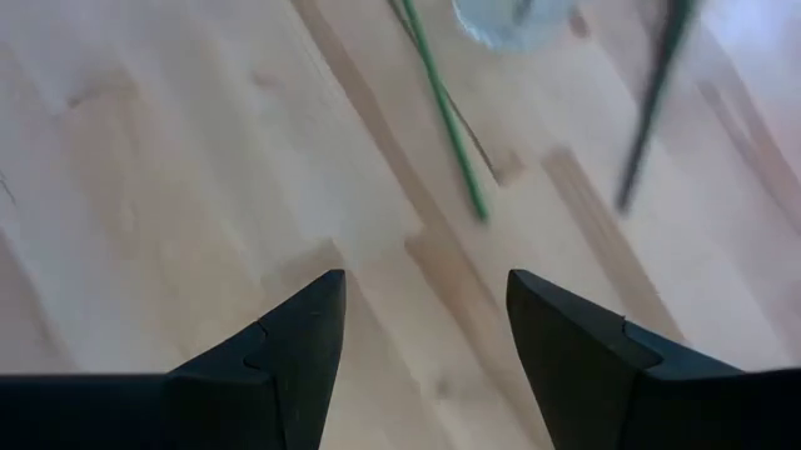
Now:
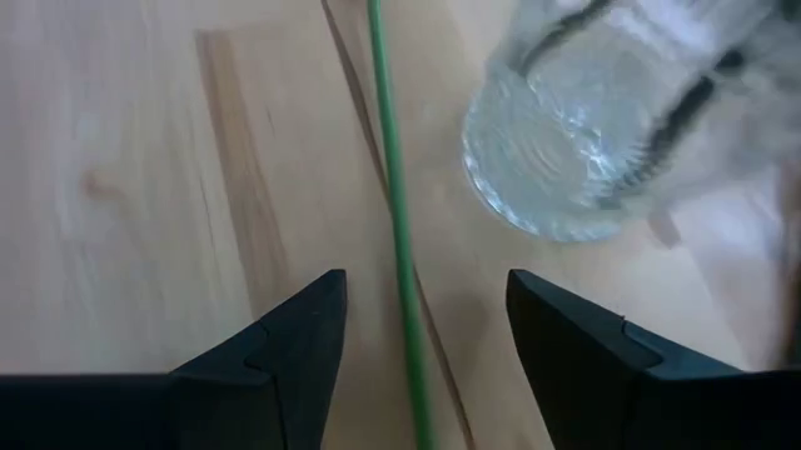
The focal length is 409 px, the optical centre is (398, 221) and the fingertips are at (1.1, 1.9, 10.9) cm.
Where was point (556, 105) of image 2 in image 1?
out of view
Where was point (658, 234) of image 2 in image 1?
[575, 27]
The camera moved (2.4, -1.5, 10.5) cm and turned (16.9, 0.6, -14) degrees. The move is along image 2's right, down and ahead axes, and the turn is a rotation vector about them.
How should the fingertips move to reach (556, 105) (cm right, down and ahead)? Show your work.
Match in image 1: out of view, so can't triangulate
Depth by eye: about 13.1 cm
Right of the camera = (x - centre x) * depth / focal length = (556 - 398) * 13.1 / 409 = 5.1 cm
Down from the camera = (y - centre y) * depth / focal length = (105 - 221) * 13.1 / 409 = -3.7 cm
From the fingertips = (right, down, depth) - fingertips = (5.1, -3.7, 13.1) - (1.1, 1.9, 10.9) = (4.0, -5.6, 2.2) cm
Between the fingers? no
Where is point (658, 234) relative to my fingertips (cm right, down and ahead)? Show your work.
Match in image 1: (575, 27)
Lens distortion: small
Corrected for the turn = (575, 27) rotated by (-16.9, -0.6, 14) degrees = (582, 202)
Parallax in x = 582 - 658 = -76 px
Pixels from centre = 582 - 398 = 184 px
Depth = (focal length * move right - pixels from centre * move ahead) / parallax = (409 * 2.4 - 184 * 10.5) / (-76) = (981.6 - 1932) / (-76) = -950.4 / (-76) = 12.5 cm
Right of the camera: about 8.1 cm
Down from the camera: about 0.4 cm
From the fingertips = (right, down, depth) - fingertips = (8.1, 0.4, 12.5) - (1.1, 1.9, 10.9) = (7.0, -1.5, 1.6) cm
Between the fingers? no
